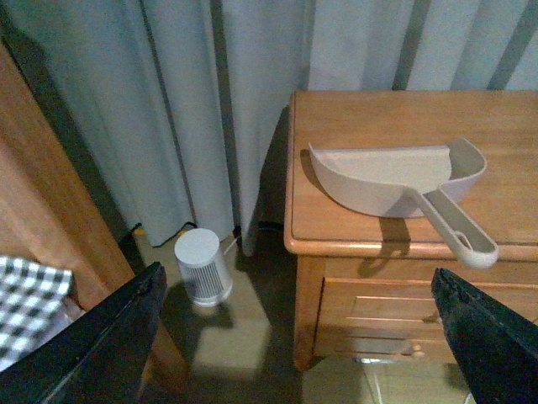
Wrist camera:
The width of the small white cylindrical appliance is 11 cm.
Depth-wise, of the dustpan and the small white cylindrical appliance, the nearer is the dustpan.
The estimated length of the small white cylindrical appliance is 22 cm.
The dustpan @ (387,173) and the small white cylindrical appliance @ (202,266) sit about 48 cm from each other.
